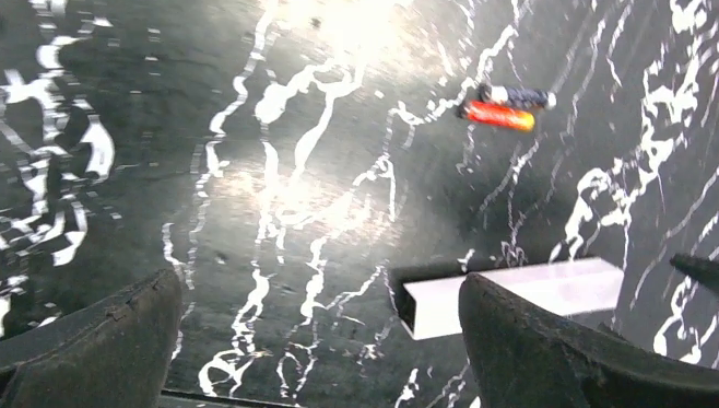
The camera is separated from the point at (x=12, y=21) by 197 mm.
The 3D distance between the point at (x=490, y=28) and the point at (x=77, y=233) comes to 245 mm.
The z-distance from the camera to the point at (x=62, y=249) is 233 mm.
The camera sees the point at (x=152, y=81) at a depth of 222 mm.
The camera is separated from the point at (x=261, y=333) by 285 mm.
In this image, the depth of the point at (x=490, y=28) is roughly 267 mm.
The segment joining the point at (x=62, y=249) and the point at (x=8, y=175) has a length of 44 mm.
